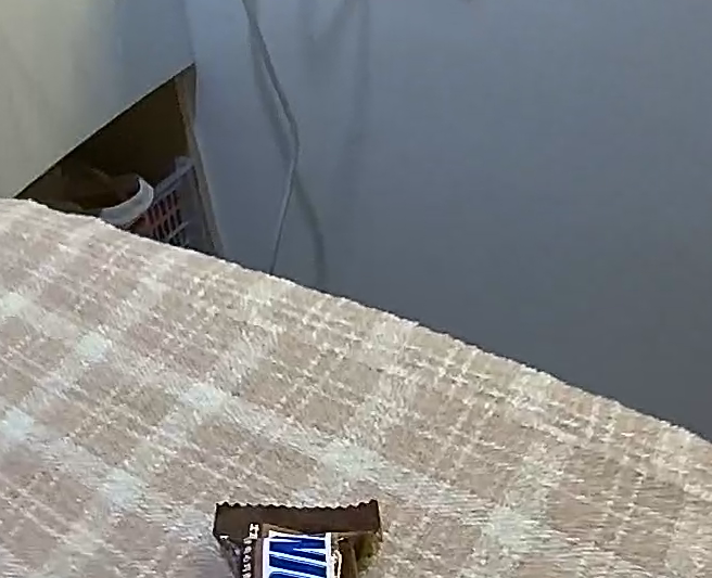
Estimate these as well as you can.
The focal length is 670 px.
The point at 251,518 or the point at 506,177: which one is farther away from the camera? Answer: the point at 506,177
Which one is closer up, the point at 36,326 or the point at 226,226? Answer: the point at 36,326
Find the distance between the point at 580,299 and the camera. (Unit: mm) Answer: 667 millimeters
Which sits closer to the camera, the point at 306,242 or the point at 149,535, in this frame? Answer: the point at 149,535
